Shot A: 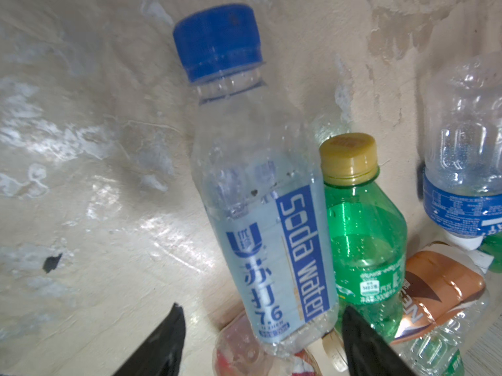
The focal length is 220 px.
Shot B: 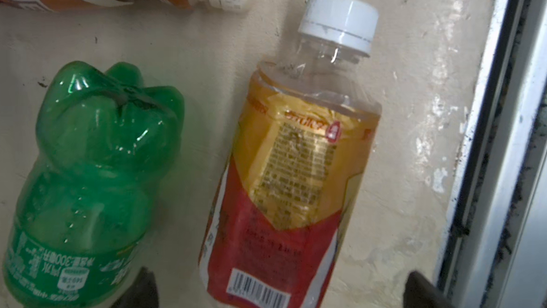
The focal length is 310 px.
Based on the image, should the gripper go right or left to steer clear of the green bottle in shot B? Right.
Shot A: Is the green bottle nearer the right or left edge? Right.
